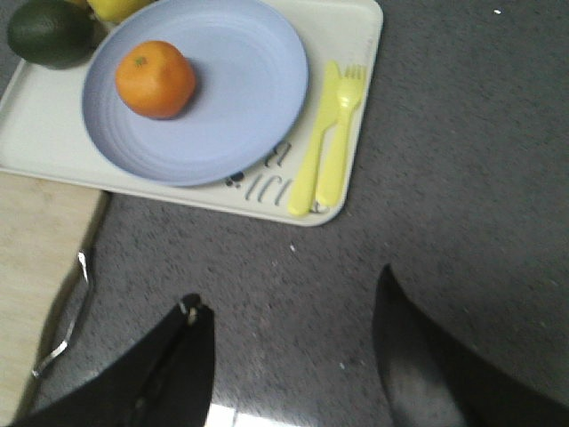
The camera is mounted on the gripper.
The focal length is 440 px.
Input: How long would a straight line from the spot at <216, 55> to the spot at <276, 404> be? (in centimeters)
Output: Roughly 34.9 cm in a straight line.
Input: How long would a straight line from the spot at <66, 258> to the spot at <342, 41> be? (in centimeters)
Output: Roughly 34.7 cm in a straight line.
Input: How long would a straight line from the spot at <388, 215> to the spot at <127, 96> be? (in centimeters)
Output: Roughly 26.5 cm in a straight line.
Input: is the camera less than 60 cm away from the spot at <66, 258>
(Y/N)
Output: Y
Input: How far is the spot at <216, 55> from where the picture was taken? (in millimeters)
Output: Depth: 475 mm.
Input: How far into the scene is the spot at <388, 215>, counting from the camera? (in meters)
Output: 0.397 m or so.
